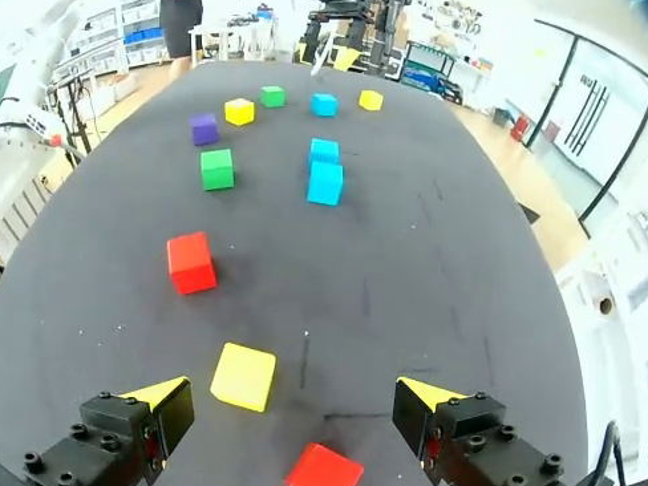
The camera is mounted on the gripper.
Tap the blue cube @ 325,174 on its side farthest from the purple cube @ 205,126. Does it scoot left or right as the camera sees it?
Left
Counting pixel columns from the left edge, does the red cube @ 190,259 come after the middle column?
No
If the photo were rotated 90 degrees clockwise, which would be further right: the purple cube @ 205,126 or the red cube @ 190,259?
The purple cube
If you cropped inward from the left edge of this photo, which would be cut off first, the blue cube @ 325,174 or the purple cube @ 205,126?
The purple cube
